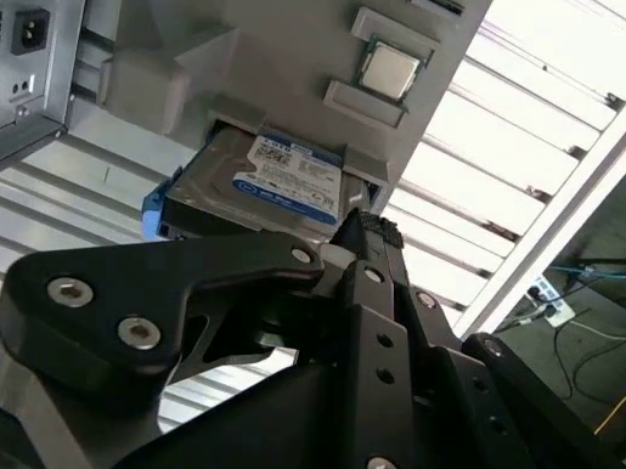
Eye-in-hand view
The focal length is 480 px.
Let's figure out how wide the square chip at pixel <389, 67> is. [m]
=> about 0.034 m
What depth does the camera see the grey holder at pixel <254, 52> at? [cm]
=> about 32.1 cm
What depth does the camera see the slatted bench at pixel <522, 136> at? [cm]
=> about 35.0 cm
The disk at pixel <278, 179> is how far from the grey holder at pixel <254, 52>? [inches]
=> about 4.1 in
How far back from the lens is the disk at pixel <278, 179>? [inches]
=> about 10.9 in
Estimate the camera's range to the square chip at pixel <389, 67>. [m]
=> about 0.312 m
